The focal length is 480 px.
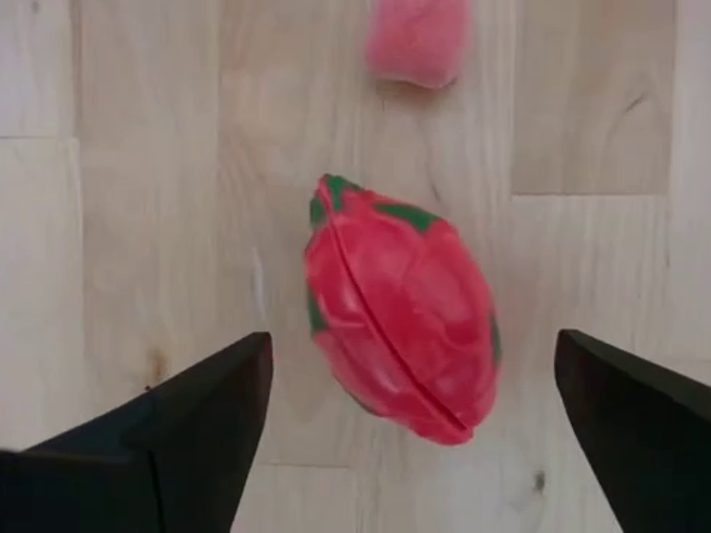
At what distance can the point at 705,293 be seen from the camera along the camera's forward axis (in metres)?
0.144

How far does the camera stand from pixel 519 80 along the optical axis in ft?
0.481

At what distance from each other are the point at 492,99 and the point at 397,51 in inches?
1.43

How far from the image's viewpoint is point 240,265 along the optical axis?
157 mm

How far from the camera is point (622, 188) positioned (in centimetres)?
14.5

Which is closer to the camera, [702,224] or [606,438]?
[606,438]

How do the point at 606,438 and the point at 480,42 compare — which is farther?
the point at 480,42

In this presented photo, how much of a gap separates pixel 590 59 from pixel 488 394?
10.6cm

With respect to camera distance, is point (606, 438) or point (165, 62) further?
point (165, 62)

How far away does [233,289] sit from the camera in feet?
0.518

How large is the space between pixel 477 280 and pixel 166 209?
0.103 m

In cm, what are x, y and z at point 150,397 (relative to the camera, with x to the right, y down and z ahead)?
(-3.1, 2.0, 7.3)

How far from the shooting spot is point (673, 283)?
0.475 feet

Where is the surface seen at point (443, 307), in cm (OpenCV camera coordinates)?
(2.0, 0.9, 11.0)

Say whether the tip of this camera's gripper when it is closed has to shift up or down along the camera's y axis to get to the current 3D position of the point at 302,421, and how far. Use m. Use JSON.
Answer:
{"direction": "down", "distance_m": 0.032}

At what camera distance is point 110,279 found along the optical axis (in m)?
0.161

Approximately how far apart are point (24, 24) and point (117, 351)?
0.369 ft

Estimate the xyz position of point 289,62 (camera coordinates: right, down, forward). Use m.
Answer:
(-0.021, -0.065, 0.152)

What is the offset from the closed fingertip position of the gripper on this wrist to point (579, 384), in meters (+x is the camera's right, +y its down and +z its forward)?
(0.031, 0.004, -0.016)

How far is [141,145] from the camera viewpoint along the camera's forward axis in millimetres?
158

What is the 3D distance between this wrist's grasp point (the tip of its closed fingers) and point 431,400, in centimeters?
1.6

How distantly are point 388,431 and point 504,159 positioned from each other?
0.095m

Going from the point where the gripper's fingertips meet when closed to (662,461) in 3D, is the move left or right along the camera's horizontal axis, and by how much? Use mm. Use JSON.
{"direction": "right", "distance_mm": 33}

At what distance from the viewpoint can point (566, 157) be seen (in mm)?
146
